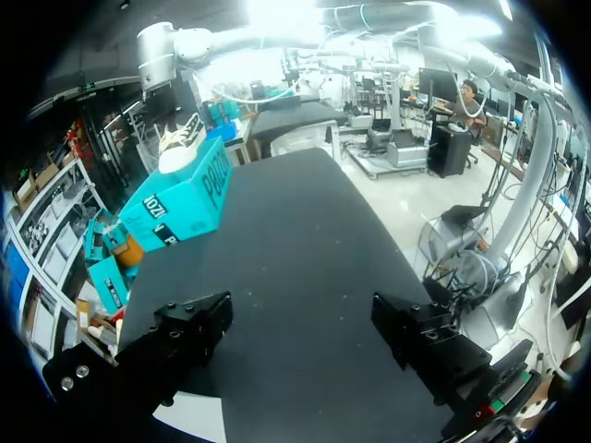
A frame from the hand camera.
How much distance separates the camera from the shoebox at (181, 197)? Roughly 39.6 centimeters from the viewpoint.
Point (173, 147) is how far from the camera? Looks like 37.4 centimeters.
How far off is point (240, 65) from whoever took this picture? It's roughly 381.8 centimeters from the lens.
